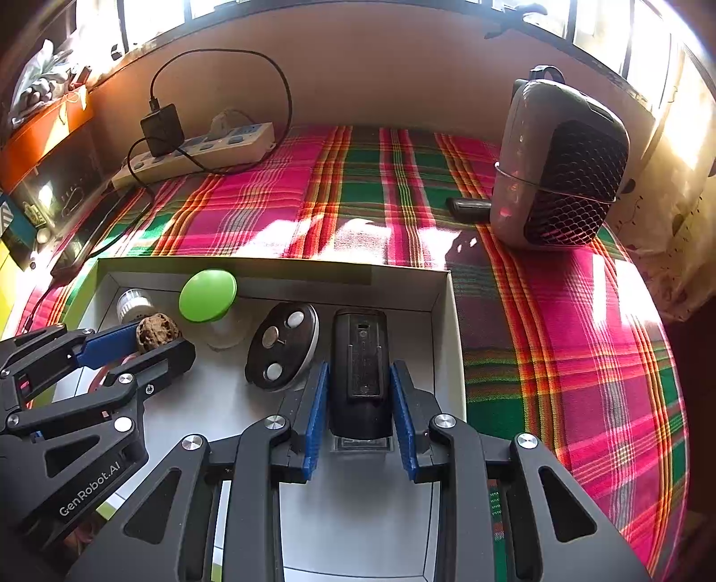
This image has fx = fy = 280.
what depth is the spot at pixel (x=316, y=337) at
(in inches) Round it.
5 inches.

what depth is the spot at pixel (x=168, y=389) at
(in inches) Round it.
5 inches.

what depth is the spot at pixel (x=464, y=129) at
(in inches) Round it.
13 inches.

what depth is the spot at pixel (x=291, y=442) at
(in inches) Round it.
3 inches.

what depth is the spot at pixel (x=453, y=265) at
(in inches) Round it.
7 inches.

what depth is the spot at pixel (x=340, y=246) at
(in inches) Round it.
7 inches.

